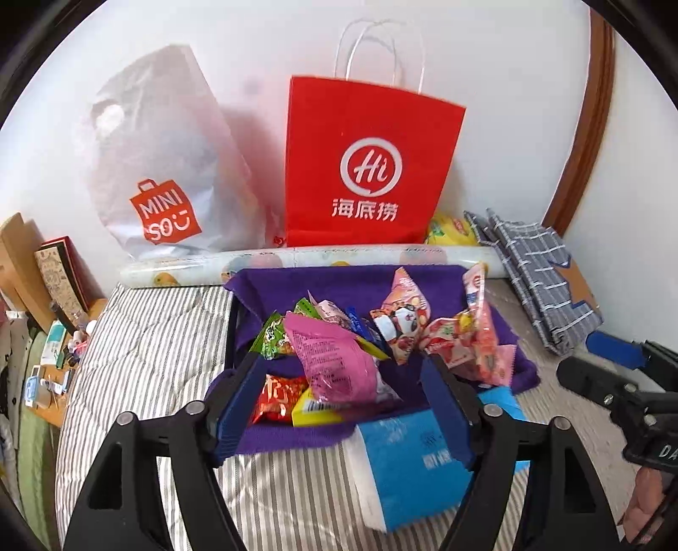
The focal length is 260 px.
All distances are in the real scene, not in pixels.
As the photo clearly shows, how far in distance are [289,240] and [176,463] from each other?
1.180ft

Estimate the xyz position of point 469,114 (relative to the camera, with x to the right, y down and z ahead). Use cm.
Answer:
(23.4, -32.5, 36.5)

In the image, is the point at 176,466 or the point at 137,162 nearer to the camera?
the point at 176,466

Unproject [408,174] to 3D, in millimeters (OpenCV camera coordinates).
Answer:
(89, -159, 333)

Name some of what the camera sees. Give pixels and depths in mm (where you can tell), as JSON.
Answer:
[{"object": "cluttered side table", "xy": [56, 378]}, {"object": "pink packet", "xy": [334, 360], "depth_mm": 206}, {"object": "panda packet", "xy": [396, 326], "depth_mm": 273}, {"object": "red paper bag", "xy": [365, 164], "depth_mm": 318}, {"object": "purple cloth-lined tray", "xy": [340, 280], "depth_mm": 348}, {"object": "white Miniso bag", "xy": [156, 170], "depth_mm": 222}]

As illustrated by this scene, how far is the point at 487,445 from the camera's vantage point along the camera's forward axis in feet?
0.19

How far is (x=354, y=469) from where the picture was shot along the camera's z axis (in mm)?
183

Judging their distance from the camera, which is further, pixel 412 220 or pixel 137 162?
pixel 412 220

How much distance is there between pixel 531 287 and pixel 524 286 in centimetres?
2.4

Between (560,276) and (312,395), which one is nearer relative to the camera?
(312,395)

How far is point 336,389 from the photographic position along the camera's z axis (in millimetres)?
197

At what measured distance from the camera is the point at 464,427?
6.8 centimetres

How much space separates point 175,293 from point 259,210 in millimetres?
175

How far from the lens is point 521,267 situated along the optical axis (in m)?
0.36

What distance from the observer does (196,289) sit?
32.9 cm

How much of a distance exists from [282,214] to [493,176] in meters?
0.45

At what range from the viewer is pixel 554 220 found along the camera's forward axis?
52.7 cm

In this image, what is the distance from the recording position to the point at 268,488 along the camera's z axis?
0.548 ft
